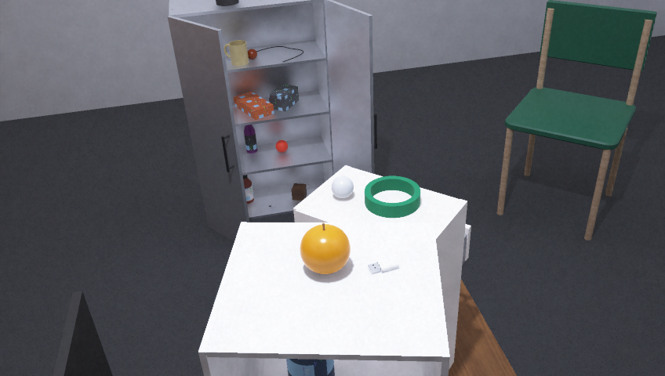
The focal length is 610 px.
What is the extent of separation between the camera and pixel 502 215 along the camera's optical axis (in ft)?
9.003

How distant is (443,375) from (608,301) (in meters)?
1.870

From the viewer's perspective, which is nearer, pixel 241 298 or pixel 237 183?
pixel 241 298

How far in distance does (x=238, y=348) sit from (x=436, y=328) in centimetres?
21.1

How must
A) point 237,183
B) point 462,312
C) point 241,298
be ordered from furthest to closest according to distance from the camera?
point 237,183 → point 462,312 → point 241,298

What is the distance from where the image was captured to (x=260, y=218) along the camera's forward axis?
9.233 ft

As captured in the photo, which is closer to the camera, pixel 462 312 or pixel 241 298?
pixel 241 298

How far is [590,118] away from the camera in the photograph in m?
2.495

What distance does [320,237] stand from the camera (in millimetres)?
707

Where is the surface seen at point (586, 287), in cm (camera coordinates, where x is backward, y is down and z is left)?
(-232.3, 37.9, -96.1)

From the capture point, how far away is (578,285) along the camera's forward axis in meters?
2.336

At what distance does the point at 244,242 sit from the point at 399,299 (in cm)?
22.4

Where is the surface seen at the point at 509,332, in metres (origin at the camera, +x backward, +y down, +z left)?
(-2.152, 0.508, -0.621)

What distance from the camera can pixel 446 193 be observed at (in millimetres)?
2915

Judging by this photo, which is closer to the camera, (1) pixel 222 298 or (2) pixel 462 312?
(1) pixel 222 298

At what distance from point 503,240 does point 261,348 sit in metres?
2.109

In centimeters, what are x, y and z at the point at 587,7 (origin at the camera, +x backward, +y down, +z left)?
(-249.7, -73.6, -104.0)

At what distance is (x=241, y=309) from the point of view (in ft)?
2.267

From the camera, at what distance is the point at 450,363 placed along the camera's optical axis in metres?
1.258

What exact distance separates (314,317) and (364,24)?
1.684m

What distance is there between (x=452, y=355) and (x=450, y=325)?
10.5 centimetres

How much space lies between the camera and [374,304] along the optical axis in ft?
2.257

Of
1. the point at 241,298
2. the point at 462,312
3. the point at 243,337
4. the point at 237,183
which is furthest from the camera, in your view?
the point at 237,183
